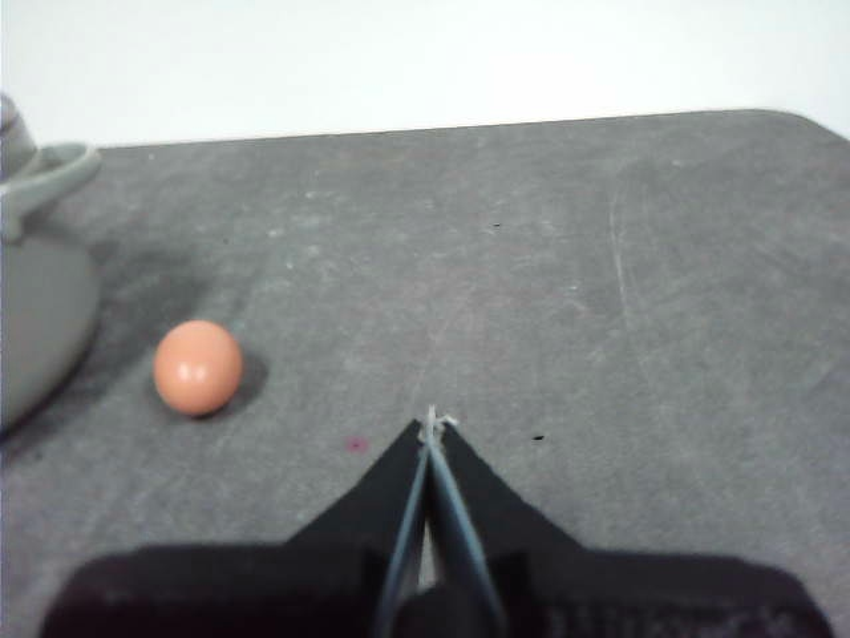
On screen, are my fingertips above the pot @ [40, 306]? No.
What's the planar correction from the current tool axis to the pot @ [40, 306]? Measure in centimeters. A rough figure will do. The in-plane displacement from the gripper axis to the pot @ [40, 306] amounts to 20 centimeters to the left and 3 centimeters down.
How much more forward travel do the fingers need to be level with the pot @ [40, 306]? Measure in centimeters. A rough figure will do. Roughly 17 centimeters.
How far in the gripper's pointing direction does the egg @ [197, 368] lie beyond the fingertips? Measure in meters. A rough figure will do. 0.15 meters or so.
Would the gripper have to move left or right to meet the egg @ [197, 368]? Left.
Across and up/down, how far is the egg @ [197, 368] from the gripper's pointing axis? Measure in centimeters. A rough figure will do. Move 12 centimeters to the left and 6 centimeters down.
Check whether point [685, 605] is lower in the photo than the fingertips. Yes.
